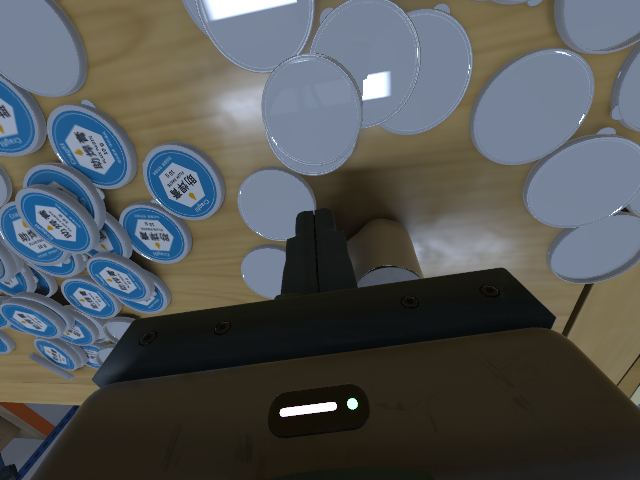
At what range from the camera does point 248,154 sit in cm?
16.9

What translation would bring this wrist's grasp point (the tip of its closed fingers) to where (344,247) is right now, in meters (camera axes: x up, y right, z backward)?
(-0.013, 0.013, 0.044)

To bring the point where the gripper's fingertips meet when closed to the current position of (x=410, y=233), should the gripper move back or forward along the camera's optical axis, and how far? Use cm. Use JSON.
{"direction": "forward", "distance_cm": 2.2}

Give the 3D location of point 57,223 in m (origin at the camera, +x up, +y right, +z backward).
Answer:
(0.012, -0.183, -0.186)

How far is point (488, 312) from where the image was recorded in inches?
2.51

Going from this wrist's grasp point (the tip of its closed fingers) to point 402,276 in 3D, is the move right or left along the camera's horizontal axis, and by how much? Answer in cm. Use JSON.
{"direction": "right", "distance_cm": 4.6}

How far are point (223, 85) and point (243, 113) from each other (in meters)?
0.017

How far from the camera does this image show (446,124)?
0.484ft

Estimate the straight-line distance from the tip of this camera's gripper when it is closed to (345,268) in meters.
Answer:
0.063

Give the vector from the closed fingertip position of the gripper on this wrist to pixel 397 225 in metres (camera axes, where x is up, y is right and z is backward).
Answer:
(0.000, 0.054, -0.014)

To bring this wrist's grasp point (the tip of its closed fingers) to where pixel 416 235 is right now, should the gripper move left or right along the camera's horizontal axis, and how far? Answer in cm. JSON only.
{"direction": "right", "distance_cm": 7.0}

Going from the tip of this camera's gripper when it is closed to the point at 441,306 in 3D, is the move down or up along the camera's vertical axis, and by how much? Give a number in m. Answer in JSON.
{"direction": "down", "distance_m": 0.027}

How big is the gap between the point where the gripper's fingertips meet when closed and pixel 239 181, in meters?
0.062

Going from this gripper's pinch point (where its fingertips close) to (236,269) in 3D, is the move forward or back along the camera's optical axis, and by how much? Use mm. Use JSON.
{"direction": "forward", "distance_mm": 58}

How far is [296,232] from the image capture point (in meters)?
0.140

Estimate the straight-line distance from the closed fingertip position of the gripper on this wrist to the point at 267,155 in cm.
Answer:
5.3

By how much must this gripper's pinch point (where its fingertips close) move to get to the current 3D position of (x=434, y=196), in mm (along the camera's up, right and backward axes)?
(18, 75, -6)

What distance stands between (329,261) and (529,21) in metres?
0.142

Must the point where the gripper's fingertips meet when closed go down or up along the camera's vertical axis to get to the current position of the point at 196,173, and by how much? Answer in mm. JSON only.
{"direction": "up", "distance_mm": 34}

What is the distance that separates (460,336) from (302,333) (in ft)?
0.122
